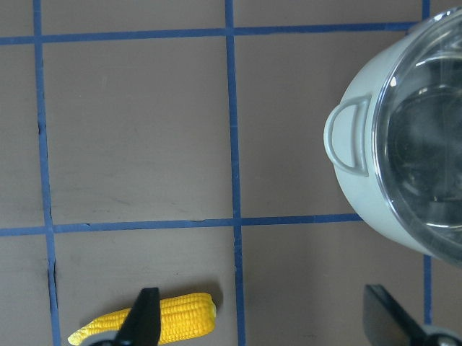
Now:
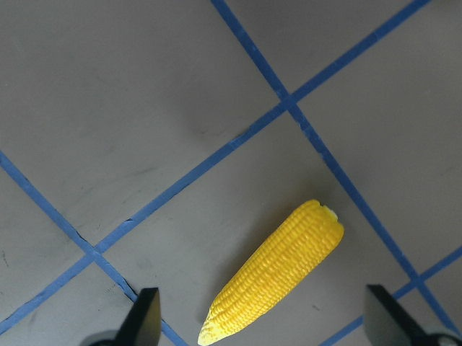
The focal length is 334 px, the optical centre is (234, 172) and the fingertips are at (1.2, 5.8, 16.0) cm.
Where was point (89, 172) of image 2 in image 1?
[87, 179]
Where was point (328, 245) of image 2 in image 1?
[196, 331]
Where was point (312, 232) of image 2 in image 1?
[191, 315]
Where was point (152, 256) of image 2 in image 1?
[84, 258]
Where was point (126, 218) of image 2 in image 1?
[87, 222]
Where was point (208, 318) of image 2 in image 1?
[87, 326]
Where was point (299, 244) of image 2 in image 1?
[178, 317]
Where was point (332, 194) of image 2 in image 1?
[225, 300]
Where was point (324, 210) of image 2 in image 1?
[210, 306]
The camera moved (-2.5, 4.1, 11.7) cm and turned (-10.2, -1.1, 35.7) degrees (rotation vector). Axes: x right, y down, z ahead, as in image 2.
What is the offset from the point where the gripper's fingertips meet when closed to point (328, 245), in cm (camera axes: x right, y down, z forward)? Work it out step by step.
In image 1: (196, 331)
Lens distortion: small
With the camera's turn undone = (196, 331) rotated by (10.2, 1.1, -35.7) degrees = (281, 258)
Parallax in x = 281 − 328 = -47 px
Pixels from centre = 281 − 234 = 47 px
Depth = (focal length × move right − pixels from centre × move ahead) / parallax = (334 × (-2.5) − 47 × 11.7) / (-47) = (-835 − 549.9) / (-47) = -1384.9 / (-47) = 29.5 cm
Right of the camera = (x − centre x) × depth / focal length = (328 − 234) × 29.5 / 334 = 8.3 cm
Down from the camera = (y − centre y) × depth / focal length = (245 − 172) × 29.5 / 334 = 6.4 cm
From the fingertips = (right, down, depth) − fingertips = (8.3, 6.4, 29.5) − (1.2, 5.8, 16.0) = (7.1, 0.6, 13.5) cm
Between the fingers? no
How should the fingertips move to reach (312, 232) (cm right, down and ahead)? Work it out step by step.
In image 1: (191, 315)
Lens distortion: small
With the camera's turn undone = (191, 315) rotated by (10.2, 1.1, -35.7) degrees = (268, 249)
Parallax in x = 268 − 312 = -44 px
Pixels from centre = 268 − 234 = 34 px
Depth = (focal length × move right − pixels from centre × move ahead) / parallax = (334 × (-2.5) − 34 × 11.7) / (-44) = (-835 − 397.8) / (-44) = -1232.8 / (-44) = 28.0 cm
Right of the camera = (x − centre x) × depth / focal length = (312 − 234) × 28.0 / 334 = 6.5 cm
Down from the camera = (y − centre y) × depth / focal length = (232 − 172) × 28.0 / 334 = 5.0 cm
From the fingertips = (right, down, depth) − fingertips = (6.5, 5.0, 28.0) − (1.2, 5.8, 16.0) = (5.3, -0.8, 12.0) cm
Between the fingers? no
